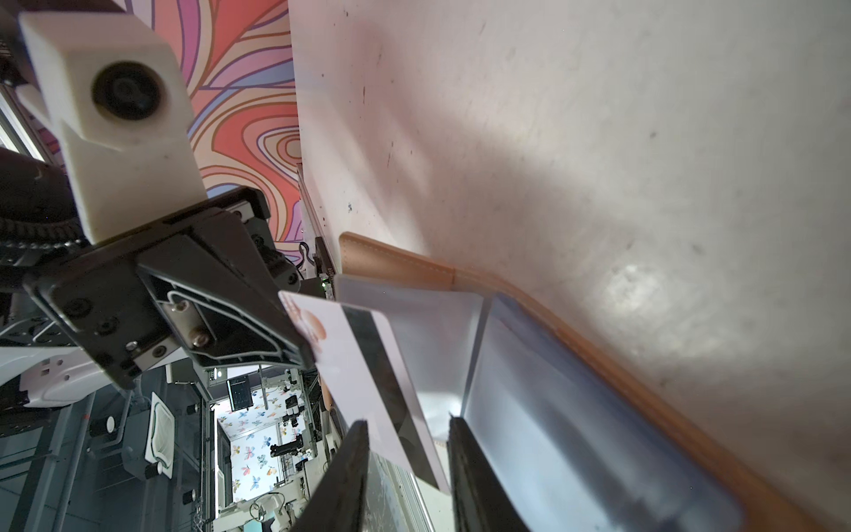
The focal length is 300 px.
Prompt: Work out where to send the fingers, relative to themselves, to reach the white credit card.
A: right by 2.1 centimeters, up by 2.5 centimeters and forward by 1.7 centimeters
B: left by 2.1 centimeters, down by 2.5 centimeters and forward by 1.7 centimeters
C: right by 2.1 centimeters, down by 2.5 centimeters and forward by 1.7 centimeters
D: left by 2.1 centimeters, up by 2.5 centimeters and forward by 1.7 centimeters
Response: D

